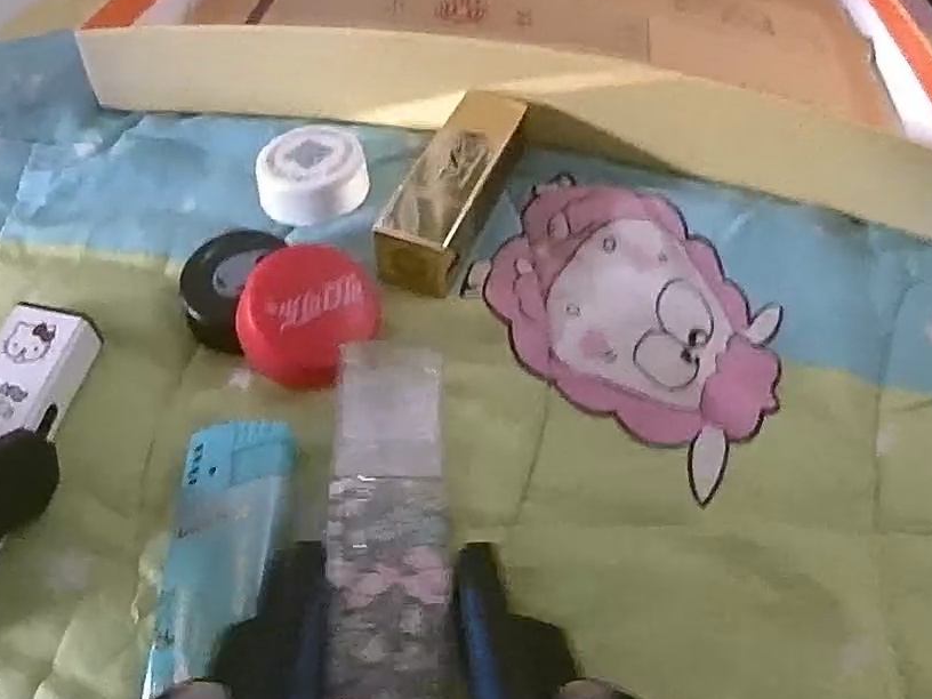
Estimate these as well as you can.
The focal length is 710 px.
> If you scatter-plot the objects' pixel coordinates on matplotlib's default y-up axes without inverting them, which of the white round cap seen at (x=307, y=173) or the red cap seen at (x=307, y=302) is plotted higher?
The red cap.
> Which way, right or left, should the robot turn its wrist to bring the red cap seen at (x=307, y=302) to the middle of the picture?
Left.
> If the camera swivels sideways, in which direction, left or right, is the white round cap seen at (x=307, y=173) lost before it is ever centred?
Right.
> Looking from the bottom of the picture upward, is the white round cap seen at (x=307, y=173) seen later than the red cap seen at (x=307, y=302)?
Yes.
